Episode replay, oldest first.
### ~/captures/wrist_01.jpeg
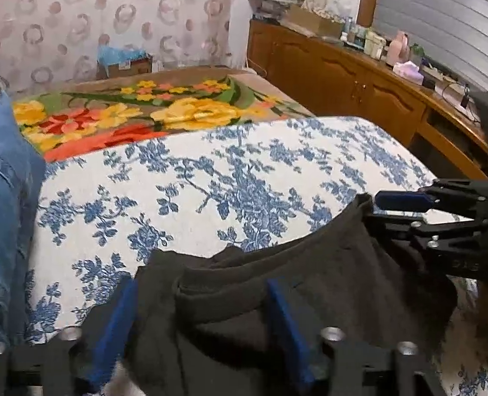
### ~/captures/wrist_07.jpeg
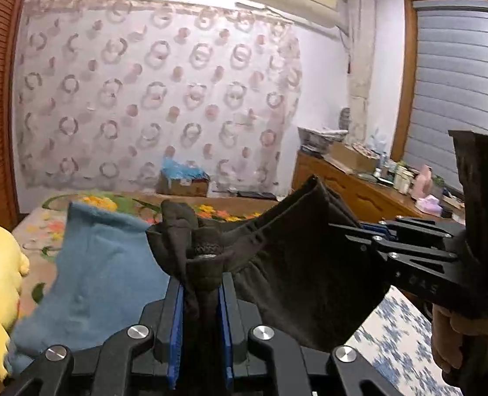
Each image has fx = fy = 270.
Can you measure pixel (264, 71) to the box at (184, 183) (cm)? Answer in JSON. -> {"value_cm": 108.5}
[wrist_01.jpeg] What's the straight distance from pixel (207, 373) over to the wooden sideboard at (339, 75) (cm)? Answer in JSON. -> {"value_cm": 161.1}
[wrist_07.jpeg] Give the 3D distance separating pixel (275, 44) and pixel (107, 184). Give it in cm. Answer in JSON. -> {"value_cm": 173.7}
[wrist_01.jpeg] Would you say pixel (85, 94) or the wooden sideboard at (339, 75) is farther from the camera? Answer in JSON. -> {"value": "wooden sideboard at (339, 75)"}
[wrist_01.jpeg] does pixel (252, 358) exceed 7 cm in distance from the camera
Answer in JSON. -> {"value": true}
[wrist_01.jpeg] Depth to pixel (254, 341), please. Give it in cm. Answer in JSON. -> {"value_cm": 11.4}
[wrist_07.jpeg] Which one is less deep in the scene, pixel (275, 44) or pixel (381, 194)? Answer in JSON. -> {"value": "pixel (381, 194)"}
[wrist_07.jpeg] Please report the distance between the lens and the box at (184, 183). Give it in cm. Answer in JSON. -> {"value_cm": 184.0}
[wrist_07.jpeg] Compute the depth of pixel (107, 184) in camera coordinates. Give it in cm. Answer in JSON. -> {"value_cm": 187.1}
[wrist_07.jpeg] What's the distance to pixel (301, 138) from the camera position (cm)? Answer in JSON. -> {"value_cm": 233.2}
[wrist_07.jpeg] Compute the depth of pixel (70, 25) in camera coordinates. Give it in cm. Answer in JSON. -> {"value_cm": 133.7}
